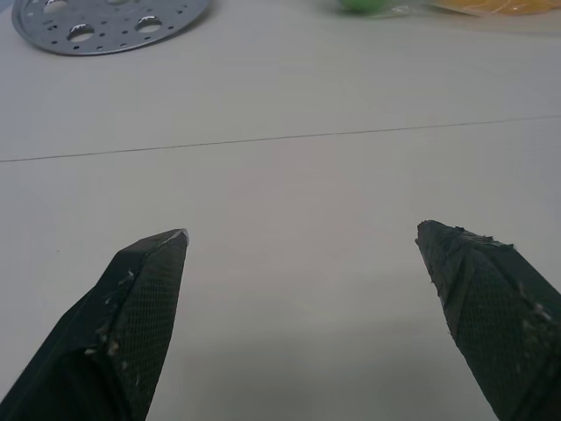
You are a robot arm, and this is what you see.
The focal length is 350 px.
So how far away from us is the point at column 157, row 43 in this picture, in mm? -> 315mm
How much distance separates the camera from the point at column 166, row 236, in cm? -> 9.2cm
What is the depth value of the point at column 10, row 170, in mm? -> 222mm
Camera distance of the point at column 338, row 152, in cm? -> 22.4cm
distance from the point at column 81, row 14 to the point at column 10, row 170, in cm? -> 20.9cm
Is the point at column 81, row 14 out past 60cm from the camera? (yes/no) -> no
